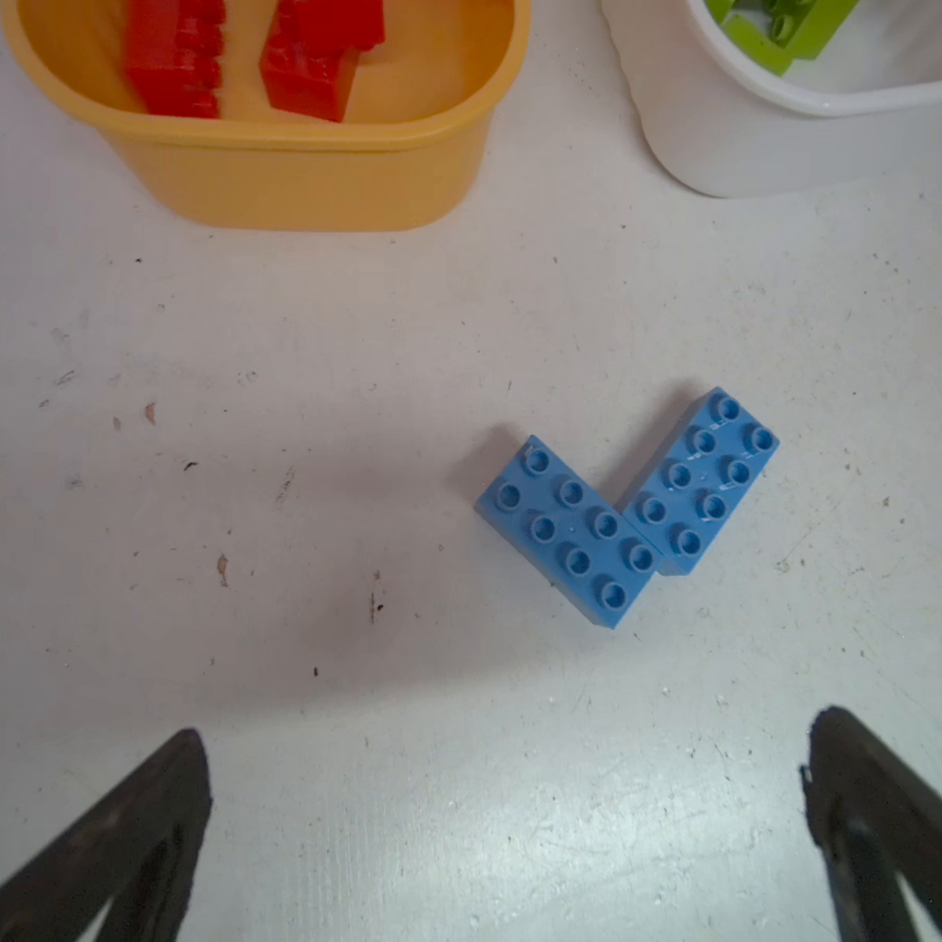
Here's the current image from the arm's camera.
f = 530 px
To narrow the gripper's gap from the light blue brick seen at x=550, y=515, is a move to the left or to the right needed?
Right
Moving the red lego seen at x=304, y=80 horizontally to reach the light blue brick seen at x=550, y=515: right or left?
Right
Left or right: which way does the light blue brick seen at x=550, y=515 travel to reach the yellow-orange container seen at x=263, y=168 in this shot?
Left
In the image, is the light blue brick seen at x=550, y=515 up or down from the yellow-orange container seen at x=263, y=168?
Down
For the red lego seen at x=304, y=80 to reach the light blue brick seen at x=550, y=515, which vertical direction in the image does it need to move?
Down
